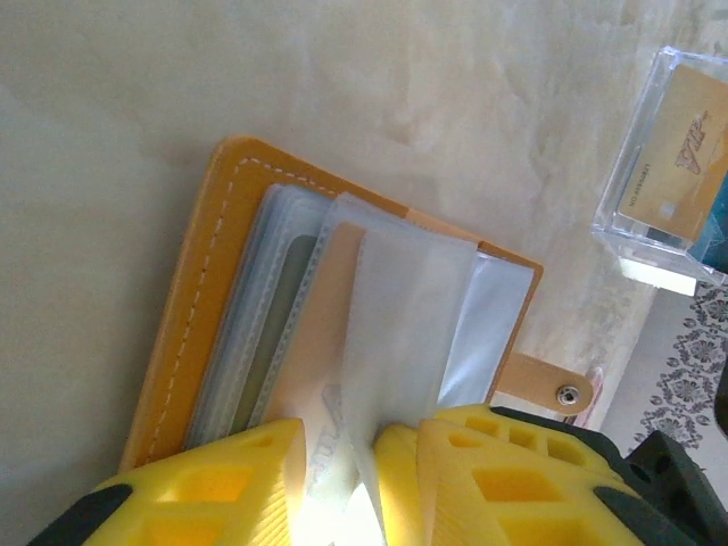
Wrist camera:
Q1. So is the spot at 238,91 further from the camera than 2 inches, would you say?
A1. Yes

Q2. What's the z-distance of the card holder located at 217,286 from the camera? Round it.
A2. 3 inches

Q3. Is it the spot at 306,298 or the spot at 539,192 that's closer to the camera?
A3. The spot at 306,298

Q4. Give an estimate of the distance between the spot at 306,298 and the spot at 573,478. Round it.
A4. 2 inches

